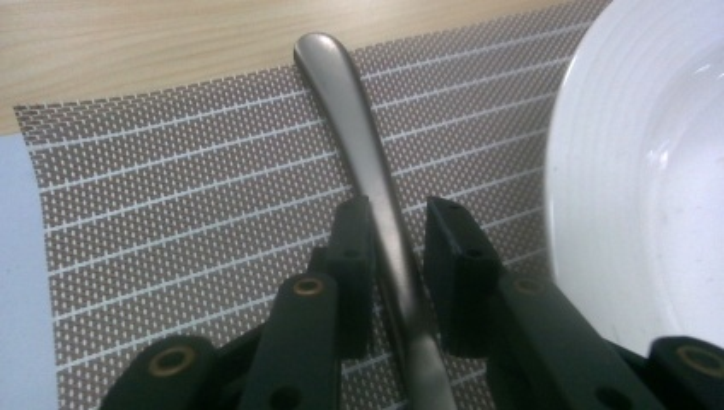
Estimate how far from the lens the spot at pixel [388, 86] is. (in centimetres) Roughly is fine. 13 cm.
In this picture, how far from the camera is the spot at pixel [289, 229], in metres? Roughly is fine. 0.11 m.
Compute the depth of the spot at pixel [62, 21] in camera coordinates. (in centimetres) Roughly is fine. 15 cm.
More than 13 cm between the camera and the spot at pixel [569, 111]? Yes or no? No.
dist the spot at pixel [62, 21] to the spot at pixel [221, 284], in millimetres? 139 mm.
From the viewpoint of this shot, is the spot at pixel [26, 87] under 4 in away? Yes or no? No.
